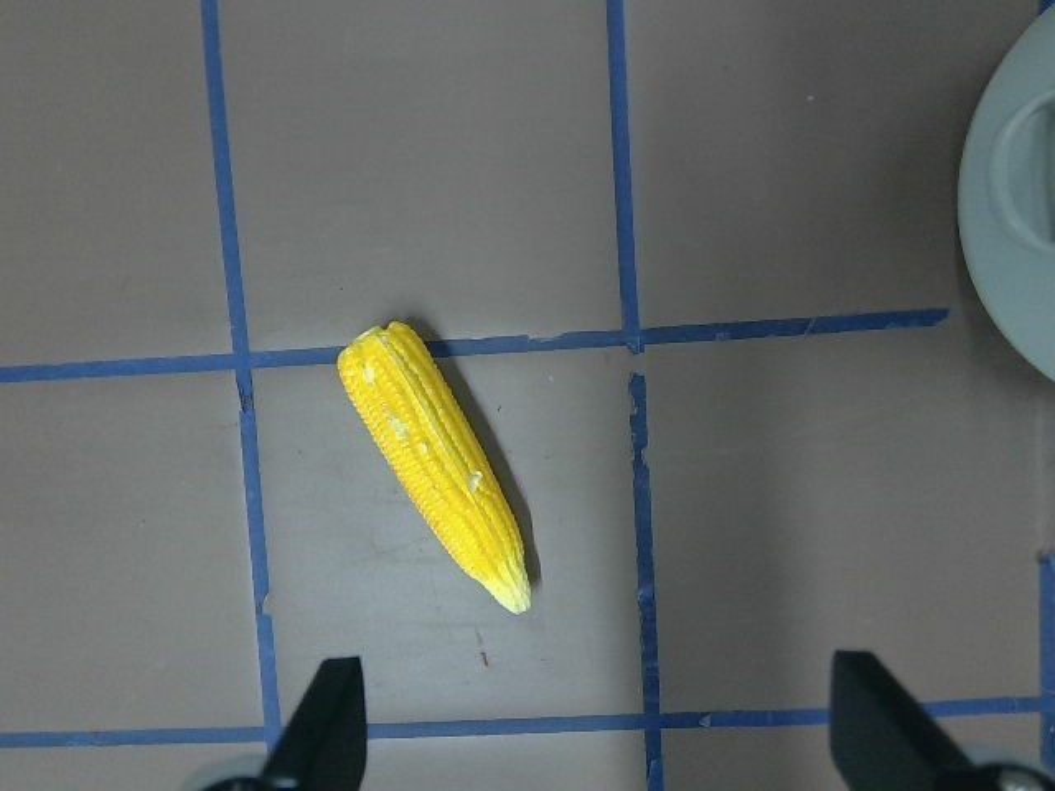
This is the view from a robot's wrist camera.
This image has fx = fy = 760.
Grasp planning: width of the corn? Report lengths in millimetres. Return JSON. Answer: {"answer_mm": 48}
What would the corn measure tip to tip? Report lengths in millimetres. Return JSON. Answer: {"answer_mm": 184}
Please report the distance between the lens and the corn. Report lengths in millimetres. Return JSON. Answer: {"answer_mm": 418}
